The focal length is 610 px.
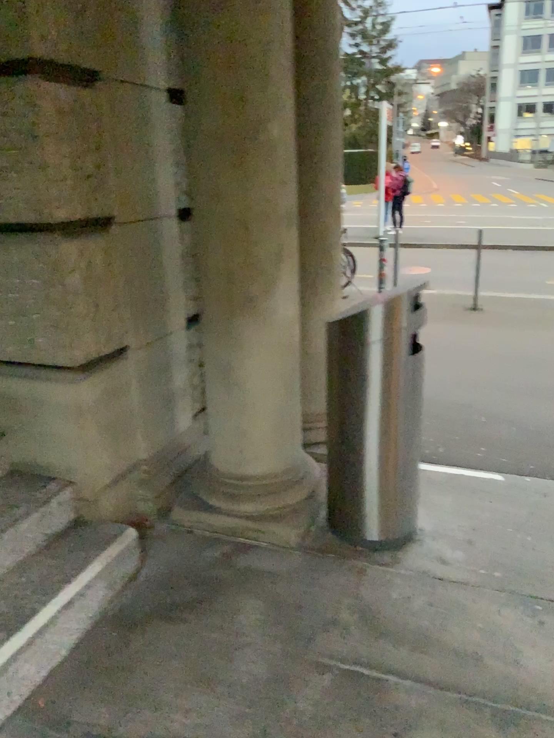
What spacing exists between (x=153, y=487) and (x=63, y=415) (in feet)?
1.76

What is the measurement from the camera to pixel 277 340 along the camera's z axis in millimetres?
2359

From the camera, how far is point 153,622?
204 centimetres

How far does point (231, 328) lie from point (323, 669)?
1.22m

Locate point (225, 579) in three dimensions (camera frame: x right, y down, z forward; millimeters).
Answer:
(-186, 803, 2248)

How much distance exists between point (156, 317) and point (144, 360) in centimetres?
19

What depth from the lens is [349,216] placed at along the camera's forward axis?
9.56 feet

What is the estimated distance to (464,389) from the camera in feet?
15.2

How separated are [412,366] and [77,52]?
160 cm

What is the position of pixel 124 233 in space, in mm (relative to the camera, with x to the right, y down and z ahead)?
(-583, -490, 2355)

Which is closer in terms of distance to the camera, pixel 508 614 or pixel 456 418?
pixel 508 614

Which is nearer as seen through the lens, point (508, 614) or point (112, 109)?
point (508, 614)

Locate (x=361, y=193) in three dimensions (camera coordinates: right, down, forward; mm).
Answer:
(408, -807, 2943)

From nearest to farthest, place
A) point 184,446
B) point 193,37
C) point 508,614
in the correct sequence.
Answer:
point 508,614, point 193,37, point 184,446

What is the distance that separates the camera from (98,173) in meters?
2.17

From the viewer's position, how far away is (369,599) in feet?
6.99

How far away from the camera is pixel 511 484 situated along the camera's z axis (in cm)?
292

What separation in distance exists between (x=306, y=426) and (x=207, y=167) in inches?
43.6

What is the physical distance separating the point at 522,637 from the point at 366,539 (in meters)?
0.65

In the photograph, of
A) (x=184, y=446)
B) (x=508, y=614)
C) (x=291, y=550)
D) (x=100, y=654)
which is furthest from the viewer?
(x=184, y=446)

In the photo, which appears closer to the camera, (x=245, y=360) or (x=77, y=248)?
(x=77, y=248)

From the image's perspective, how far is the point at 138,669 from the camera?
1.85m

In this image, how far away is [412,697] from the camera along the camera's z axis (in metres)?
1.73
